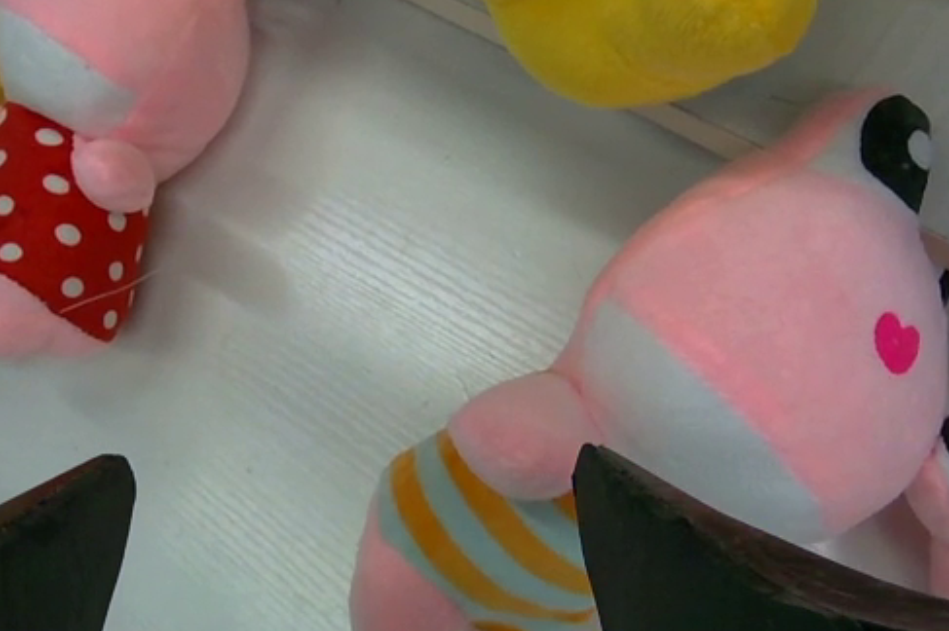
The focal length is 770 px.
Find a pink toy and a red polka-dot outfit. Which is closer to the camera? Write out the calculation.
Pink toy: at (753, 353), depth ≈ 16.8 cm
Red polka-dot outfit: at (73, 252), depth ≈ 27.3 cm
Comparison: 16.8 < 27.3
Answer: pink toy
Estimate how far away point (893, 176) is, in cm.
17.7
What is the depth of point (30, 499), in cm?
11.5
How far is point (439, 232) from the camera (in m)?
0.302
